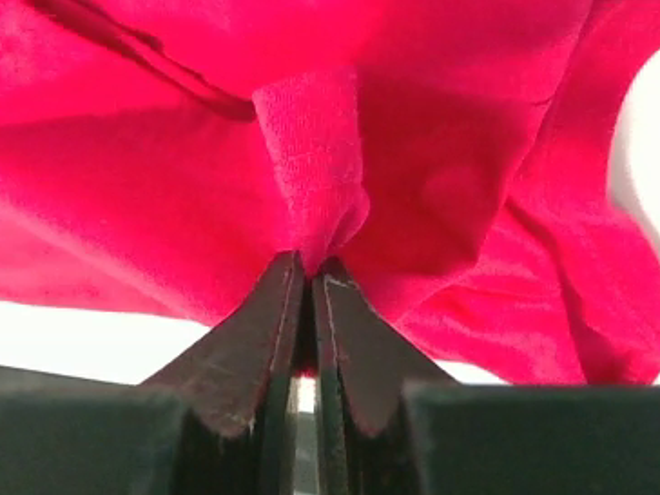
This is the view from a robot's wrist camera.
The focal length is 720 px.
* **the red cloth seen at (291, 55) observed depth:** 191 millimeters.
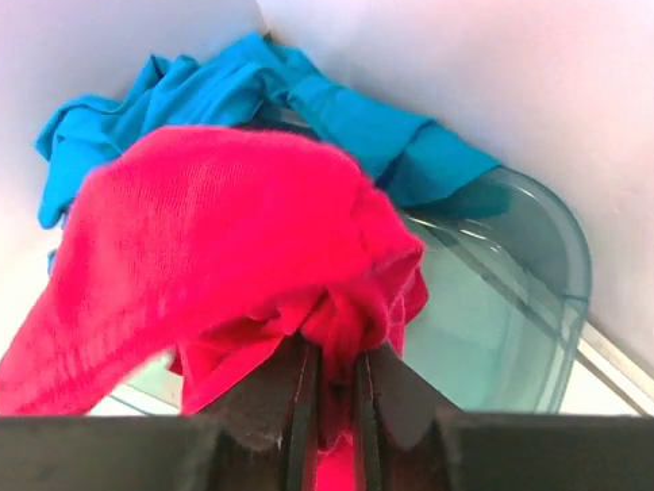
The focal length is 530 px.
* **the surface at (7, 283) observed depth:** 532 millimeters.
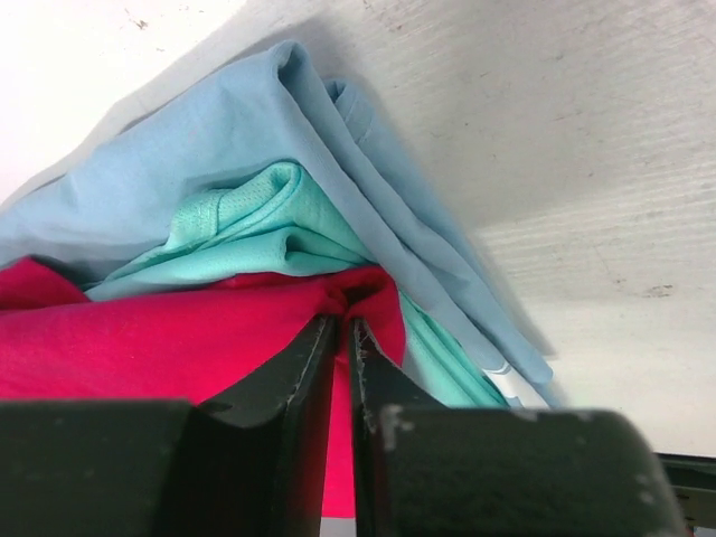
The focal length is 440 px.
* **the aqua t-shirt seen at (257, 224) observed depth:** 132 millimeters.
